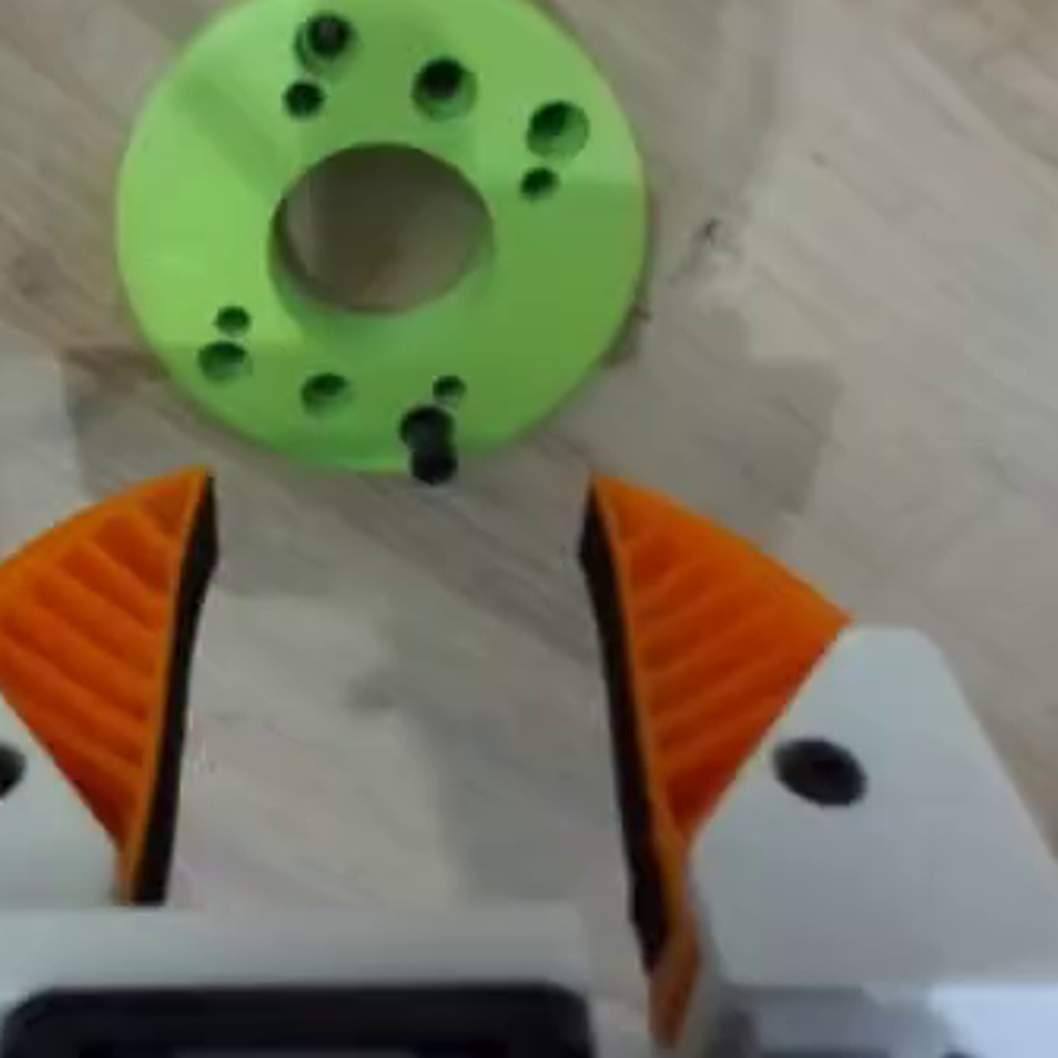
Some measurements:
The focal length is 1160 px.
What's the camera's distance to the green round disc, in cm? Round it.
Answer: Depth: 17 cm.
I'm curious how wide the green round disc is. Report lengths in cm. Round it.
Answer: It's about 8 cm across.
